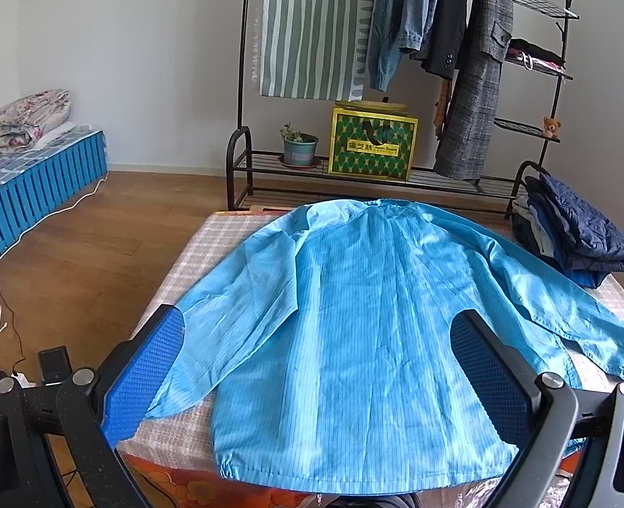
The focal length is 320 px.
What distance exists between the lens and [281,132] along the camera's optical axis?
4.189ft

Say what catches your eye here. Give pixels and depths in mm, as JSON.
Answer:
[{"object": "yellow box", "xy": [374, 144], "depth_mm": 1184}, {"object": "light blue long-sleeved coat", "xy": [355, 332], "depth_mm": 503}, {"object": "black clothes rack", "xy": [243, 36], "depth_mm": 1052}, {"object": "checked bed cover", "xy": [220, 244], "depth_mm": 732}]

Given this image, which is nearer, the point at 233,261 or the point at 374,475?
the point at 374,475

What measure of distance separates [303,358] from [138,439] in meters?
0.273

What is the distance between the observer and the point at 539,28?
3.521 ft

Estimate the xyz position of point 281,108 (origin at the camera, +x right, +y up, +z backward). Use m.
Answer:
(-0.155, 0.718, -1.476)

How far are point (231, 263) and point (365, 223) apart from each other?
0.338m

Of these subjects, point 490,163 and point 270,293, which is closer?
point 270,293

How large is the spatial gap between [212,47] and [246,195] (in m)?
0.806

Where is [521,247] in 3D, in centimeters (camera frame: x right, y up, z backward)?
(56.8, 0.3, -74.2)

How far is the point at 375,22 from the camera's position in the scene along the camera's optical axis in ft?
2.732

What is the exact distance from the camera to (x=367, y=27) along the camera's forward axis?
0.971m

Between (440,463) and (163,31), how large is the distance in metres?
1.985

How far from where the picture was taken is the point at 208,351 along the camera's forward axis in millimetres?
481

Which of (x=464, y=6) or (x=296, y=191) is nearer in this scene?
(x=464, y=6)

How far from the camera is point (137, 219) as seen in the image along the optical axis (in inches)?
53.28

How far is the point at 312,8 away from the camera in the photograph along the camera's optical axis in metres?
0.959

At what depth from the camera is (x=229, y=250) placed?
0.710 meters
